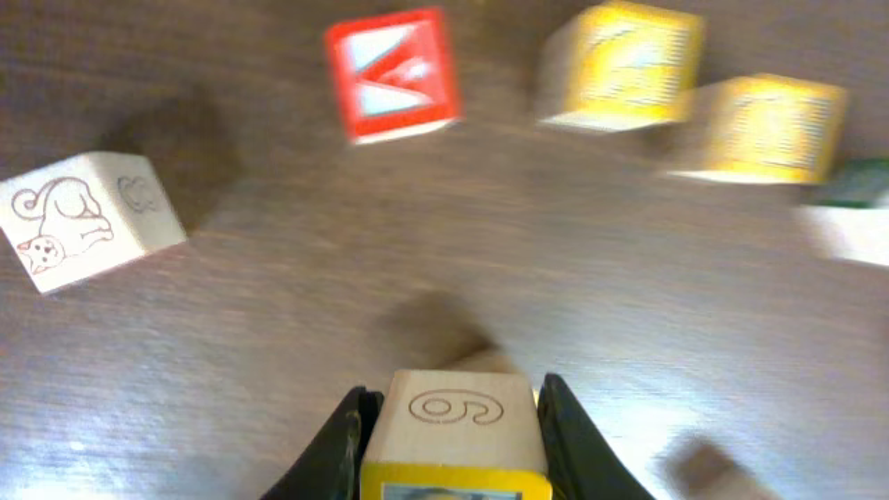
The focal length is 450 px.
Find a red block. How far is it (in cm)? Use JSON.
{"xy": [392, 72], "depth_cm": 13.1}
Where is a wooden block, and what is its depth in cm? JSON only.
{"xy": [452, 443], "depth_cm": 7.1}
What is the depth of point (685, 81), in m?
0.179
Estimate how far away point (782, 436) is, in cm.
21.2
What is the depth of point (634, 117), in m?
0.142
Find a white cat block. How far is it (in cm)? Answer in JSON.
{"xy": [90, 214], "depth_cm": 12.6}
